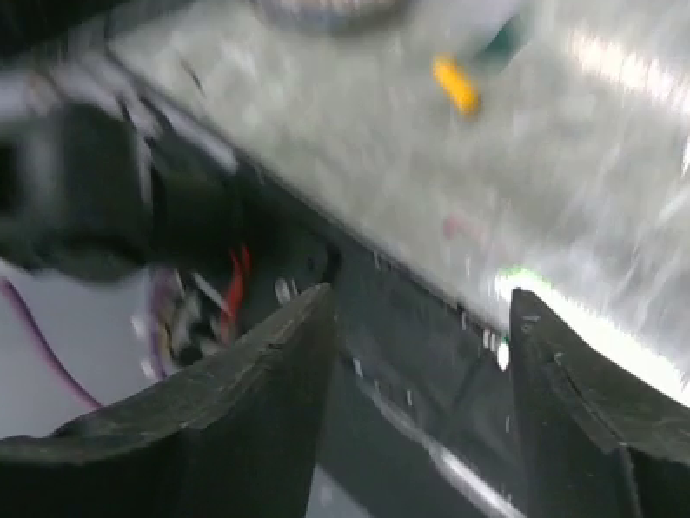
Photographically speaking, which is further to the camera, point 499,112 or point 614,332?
point 499,112

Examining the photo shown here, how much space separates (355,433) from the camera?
38.1 cm

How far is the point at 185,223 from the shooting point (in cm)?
41.0

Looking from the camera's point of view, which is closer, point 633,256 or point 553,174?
point 633,256

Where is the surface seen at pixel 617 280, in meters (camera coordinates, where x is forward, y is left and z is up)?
(0.297, -0.123, -0.010)

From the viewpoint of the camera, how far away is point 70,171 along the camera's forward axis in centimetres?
34.5

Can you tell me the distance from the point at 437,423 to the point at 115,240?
18.4 centimetres

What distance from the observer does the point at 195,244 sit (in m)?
0.420

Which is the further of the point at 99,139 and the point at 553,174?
the point at 99,139

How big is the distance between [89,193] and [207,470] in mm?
294

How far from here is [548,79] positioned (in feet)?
1.072

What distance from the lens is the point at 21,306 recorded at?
24.70 inches

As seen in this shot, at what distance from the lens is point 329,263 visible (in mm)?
403

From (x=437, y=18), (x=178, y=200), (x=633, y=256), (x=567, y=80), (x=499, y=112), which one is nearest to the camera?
(x=633, y=256)

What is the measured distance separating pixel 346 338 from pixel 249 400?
30.1cm

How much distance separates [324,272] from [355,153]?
72 millimetres

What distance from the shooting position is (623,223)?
0.976 feet

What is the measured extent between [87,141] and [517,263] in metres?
0.220

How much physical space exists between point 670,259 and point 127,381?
0.390 metres

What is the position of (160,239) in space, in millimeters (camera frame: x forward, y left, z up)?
(400, 102, 12)

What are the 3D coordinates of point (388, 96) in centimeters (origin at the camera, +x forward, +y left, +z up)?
(39.2, -2.5, 9.4)

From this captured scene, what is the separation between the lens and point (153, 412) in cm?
8.6

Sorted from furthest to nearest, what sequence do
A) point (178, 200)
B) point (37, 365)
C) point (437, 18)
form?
point (37, 365) > point (178, 200) > point (437, 18)
